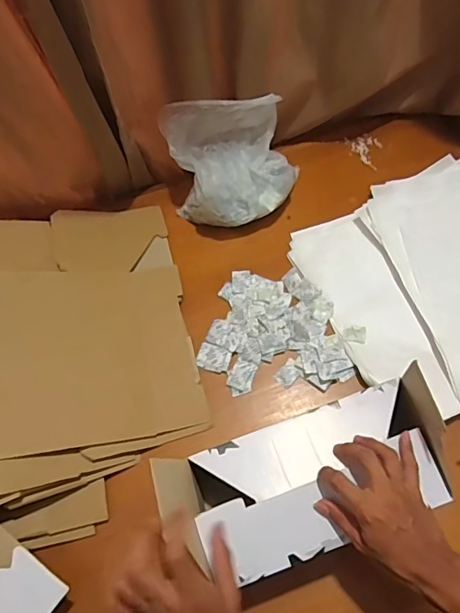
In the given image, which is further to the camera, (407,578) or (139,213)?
(139,213)

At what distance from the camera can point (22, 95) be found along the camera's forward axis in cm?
64.4

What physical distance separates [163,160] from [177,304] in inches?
11.22

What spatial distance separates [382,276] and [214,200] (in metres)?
0.297

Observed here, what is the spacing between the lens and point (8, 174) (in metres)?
0.746

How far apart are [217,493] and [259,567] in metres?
0.132

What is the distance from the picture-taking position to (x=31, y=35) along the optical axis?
1.927ft

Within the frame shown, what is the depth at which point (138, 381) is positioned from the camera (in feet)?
2.408

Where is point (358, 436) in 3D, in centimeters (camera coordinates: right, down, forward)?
(14.7, 14.9, 56.2)

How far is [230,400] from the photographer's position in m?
0.723

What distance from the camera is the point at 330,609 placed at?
59.7 centimetres

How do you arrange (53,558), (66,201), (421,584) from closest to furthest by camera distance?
(421,584), (53,558), (66,201)

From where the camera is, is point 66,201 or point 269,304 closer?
point 269,304

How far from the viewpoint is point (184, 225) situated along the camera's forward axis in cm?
86.5

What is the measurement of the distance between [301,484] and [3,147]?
60.2cm

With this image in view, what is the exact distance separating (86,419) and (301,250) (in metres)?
0.432

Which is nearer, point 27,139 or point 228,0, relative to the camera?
point 228,0

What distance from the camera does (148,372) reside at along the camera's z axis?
2.424 ft

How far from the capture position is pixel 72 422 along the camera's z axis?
68.2 cm

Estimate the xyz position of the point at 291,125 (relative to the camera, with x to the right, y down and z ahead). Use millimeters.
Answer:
(114, -333, 899)

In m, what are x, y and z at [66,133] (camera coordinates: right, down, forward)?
(-0.241, -0.257, 0.725)

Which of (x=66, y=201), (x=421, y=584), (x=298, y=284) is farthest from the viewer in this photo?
(x=66, y=201)

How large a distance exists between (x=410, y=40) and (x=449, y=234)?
32.4cm
